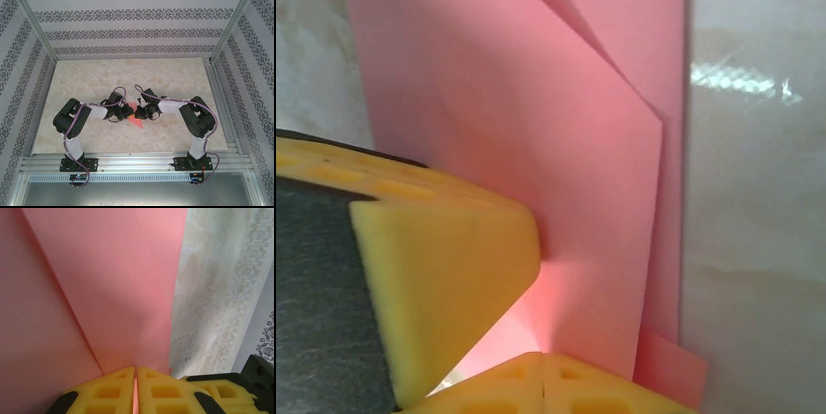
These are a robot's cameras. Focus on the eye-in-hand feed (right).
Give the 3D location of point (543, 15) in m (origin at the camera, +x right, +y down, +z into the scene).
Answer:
(-0.001, -0.036, 0.076)

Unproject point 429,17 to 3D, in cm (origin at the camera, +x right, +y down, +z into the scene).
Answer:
(-2.8, -4.4, 9.3)

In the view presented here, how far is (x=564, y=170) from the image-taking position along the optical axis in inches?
3.26

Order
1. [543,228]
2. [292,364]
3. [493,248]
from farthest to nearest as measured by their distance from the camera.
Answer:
[543,228] → [493,248] → [292,364]

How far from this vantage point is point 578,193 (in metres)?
0.082

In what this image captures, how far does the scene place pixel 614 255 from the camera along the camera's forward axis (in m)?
0.081

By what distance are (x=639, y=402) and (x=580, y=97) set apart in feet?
0.182

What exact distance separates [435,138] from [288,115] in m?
0.083

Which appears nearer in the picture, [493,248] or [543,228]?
[493,248]

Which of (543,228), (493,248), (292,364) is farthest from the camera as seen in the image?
(543,228)

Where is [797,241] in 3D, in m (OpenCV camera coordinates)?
(0.038, 0.005, 0.062)

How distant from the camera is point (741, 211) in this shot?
0.215ft

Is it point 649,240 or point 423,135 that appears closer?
point 649,240

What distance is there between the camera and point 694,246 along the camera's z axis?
2.81 inches

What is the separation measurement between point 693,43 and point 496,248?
0.152 ft

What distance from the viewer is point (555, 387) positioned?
0.071m

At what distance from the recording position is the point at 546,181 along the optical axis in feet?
0.283

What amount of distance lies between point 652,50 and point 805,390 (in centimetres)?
6.2

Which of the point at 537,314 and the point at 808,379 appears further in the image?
the point at 537,314

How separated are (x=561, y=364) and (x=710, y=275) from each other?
0.114ft

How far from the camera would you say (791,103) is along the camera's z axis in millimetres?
58

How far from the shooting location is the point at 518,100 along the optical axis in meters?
0.085

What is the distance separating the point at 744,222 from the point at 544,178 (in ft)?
0.130
